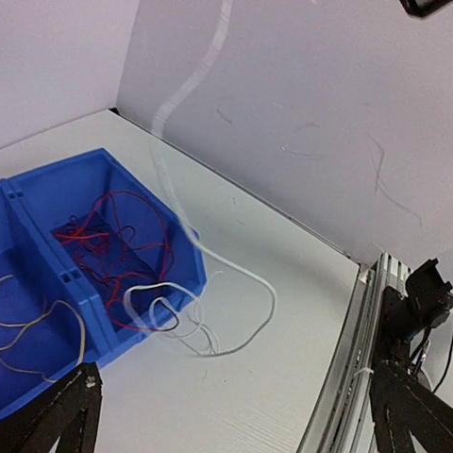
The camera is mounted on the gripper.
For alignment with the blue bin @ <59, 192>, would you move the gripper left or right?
left
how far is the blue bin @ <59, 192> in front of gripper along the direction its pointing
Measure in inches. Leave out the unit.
12.4
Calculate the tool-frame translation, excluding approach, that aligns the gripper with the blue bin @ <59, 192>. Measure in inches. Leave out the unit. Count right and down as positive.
-9.7, 1.9
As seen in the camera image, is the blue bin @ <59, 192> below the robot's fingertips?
no
